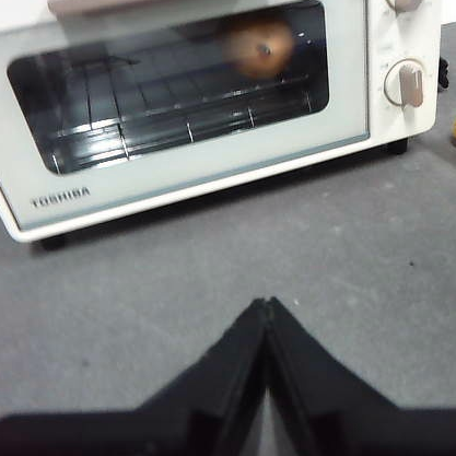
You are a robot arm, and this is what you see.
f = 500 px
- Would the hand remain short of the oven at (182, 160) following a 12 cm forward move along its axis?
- Yes.
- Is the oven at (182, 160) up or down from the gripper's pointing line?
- Down.
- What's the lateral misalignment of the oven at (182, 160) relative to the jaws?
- 6.6 cm left.
